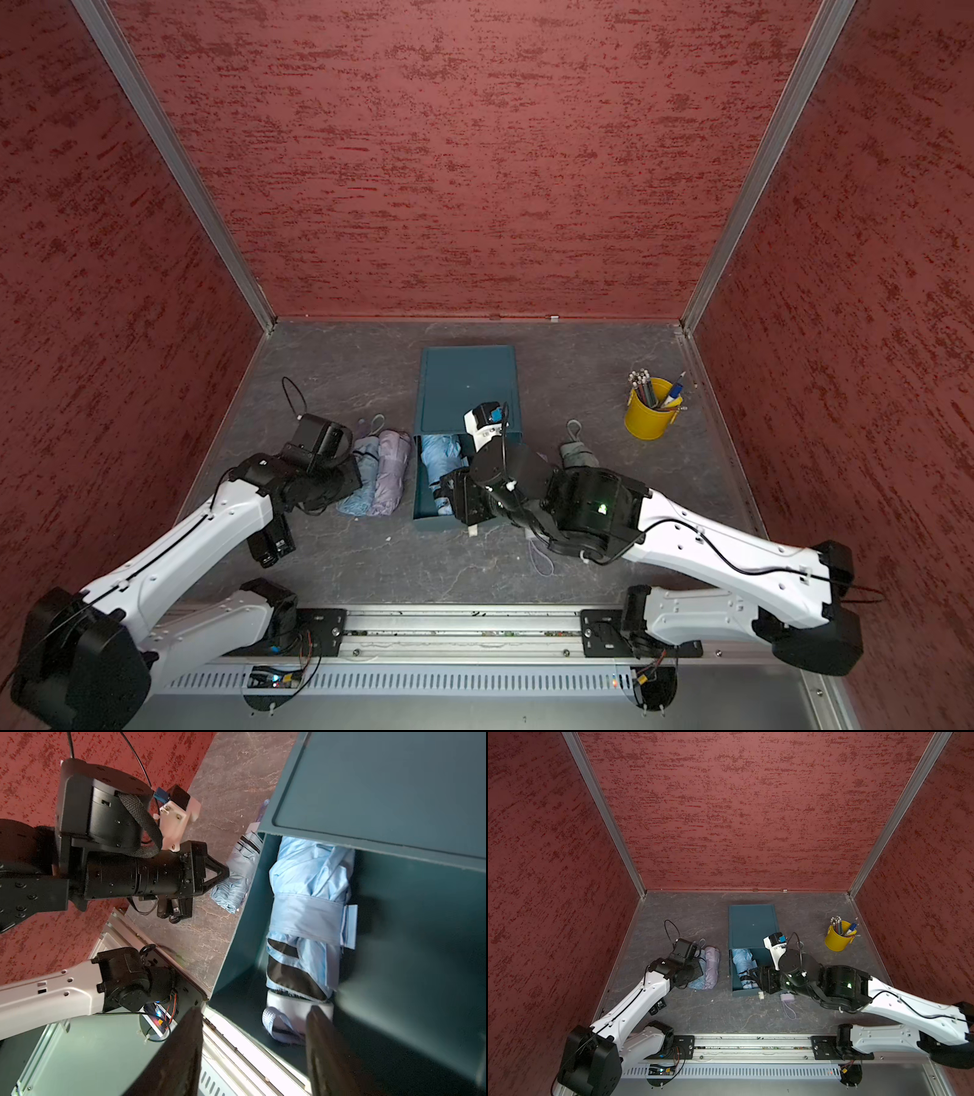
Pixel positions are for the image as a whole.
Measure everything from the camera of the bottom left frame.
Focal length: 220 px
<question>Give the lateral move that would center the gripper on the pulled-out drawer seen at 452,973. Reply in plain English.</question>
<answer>14.6 cm right to line up with the pulled-out drawer seen at 452,973.</answer>
